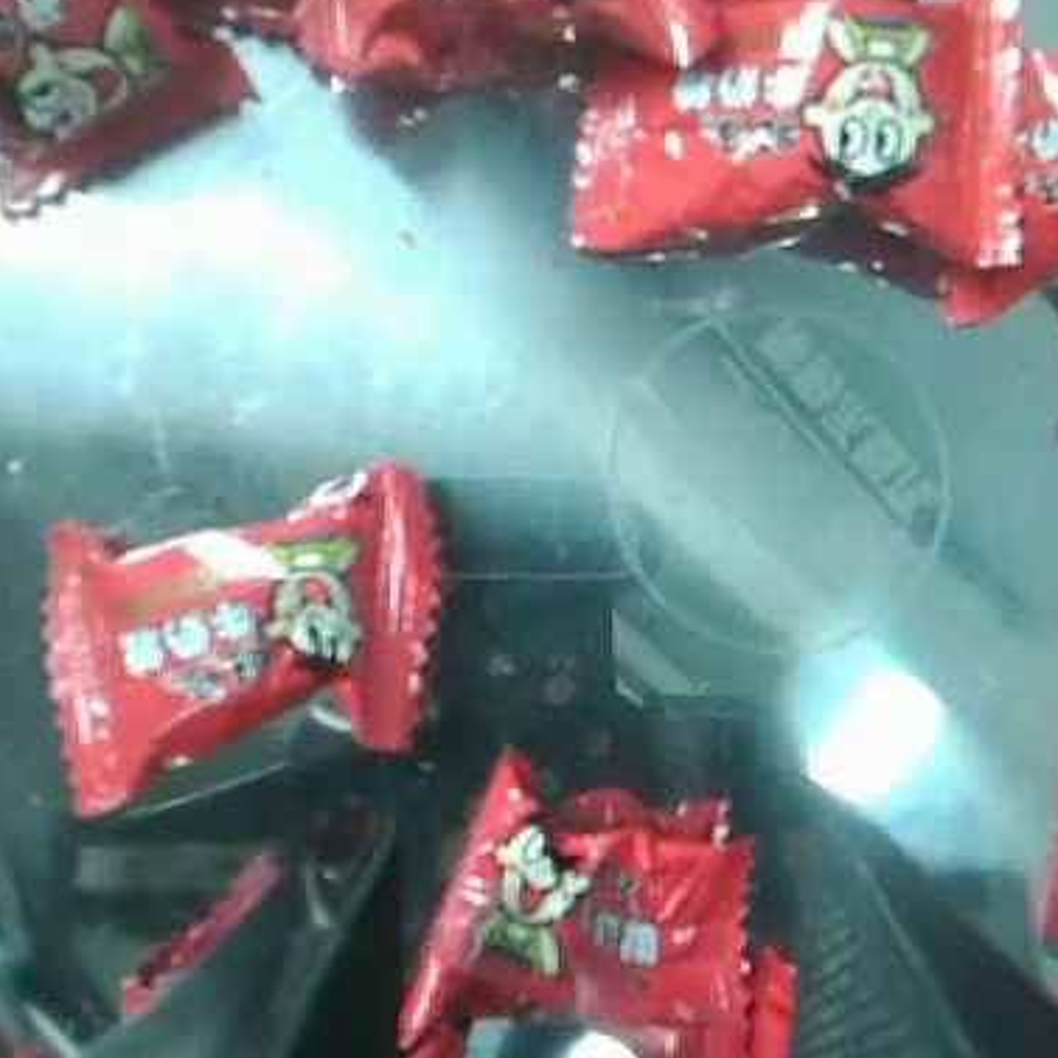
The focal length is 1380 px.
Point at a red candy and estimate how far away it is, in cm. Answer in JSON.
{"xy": [186, 638], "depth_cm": 13.3}
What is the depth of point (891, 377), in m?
0.153
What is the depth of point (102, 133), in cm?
13.9
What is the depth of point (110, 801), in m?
0.137
